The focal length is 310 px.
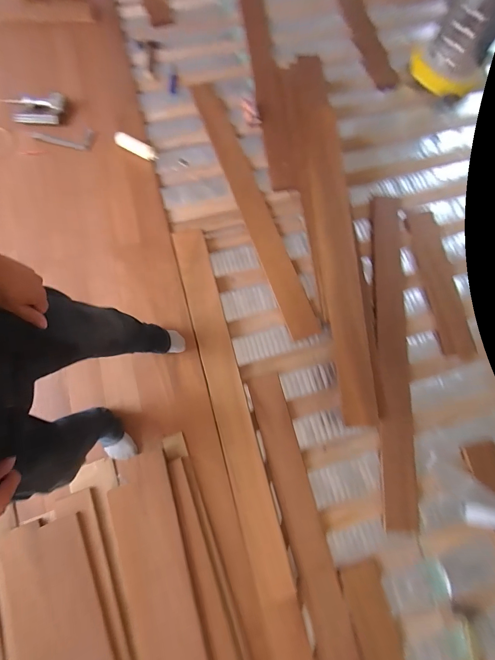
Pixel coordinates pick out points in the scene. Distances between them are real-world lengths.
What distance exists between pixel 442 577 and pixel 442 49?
2.755m

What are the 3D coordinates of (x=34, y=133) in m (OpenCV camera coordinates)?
(-1.169, -1.082, 1.707)

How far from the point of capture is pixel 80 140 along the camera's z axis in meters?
1.665

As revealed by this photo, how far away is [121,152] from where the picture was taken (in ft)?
5.453

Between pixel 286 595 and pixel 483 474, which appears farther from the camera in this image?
pixel 483 474

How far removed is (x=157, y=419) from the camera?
1362mm

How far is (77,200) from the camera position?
1684mm

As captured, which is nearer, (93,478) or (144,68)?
(93,478)

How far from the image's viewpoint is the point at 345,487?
133.8cm

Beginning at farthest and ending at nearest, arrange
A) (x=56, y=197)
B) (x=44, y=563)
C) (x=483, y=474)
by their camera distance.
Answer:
(x=56, y=197)
(x=483, y=474)
(x=44, y=563)

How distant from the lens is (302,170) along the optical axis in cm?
169.6

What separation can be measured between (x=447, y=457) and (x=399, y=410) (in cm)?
27.6

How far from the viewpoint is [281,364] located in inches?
56.11

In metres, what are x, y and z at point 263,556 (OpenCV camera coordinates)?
(0.063, 0.906, 1.245)

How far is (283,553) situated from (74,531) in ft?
2.665

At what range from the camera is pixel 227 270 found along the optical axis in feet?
5.269

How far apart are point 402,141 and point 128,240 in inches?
66.57

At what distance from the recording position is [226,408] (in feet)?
4.460

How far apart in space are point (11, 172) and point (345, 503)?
2330 mm

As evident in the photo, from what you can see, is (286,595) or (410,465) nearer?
(286,595)

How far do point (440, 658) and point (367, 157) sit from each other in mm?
2417

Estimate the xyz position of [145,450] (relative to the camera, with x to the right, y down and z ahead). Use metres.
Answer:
(-0.420, 0.497, 1.283)

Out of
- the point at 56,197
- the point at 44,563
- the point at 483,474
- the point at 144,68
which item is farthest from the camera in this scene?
the point at 144,68
